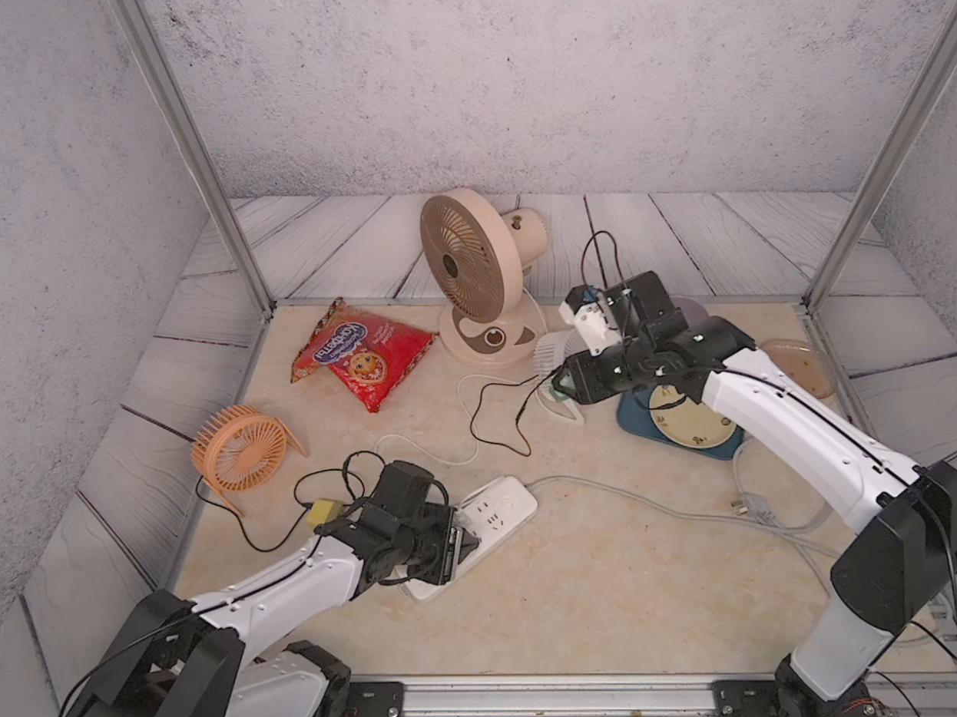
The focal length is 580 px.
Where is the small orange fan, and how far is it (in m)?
(238, 449), 0.895 m
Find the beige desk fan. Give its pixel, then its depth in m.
(479, 255), 0.926 m
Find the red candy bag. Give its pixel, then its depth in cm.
(372, 354), 106.3 cm
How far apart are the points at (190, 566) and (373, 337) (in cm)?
46.9
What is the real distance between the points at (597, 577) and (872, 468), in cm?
49.2
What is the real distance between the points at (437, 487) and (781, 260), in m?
0.881
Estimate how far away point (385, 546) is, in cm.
65.3
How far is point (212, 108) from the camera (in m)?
0.949
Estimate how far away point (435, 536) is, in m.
0.763
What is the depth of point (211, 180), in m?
1.025
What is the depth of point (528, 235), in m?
1.058
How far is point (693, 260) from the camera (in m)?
1.202
